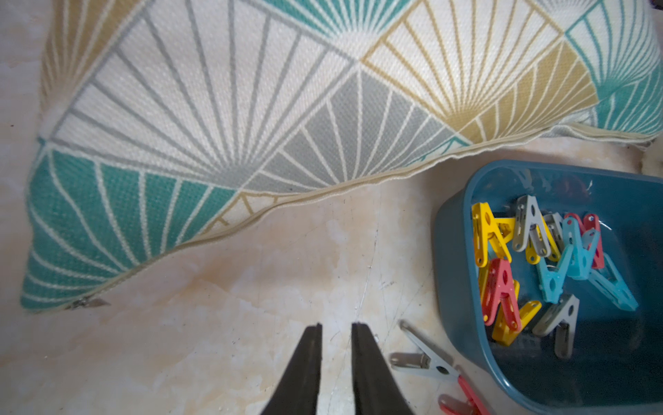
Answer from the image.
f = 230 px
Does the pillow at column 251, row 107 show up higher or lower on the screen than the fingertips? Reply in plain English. In the image, the pillow at column 251, row 107 appears higher than the fingertips.
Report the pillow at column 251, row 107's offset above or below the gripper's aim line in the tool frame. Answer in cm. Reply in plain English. The up/down offset of the pillow at column 251, row 107 from the tool axis, in gripper coordinates, is 7.8 centimeters up.
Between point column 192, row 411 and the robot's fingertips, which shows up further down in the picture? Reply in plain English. Point column 192, row 411 is further down in the picture.
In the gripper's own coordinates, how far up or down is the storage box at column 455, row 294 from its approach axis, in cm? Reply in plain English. For the arm to point straight at the storage box at column 455, row 294, its up/down shift in gripper coordinates is 5.0 centimeters down.
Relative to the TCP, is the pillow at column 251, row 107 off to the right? no
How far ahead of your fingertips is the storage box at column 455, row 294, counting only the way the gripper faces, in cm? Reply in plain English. Moving straight along its axis, the tool tip reaches the level of the storage box at column 455, row 294 after 6.9 centimeters.
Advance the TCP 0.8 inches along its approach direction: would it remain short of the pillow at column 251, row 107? yes
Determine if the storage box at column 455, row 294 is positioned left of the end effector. no
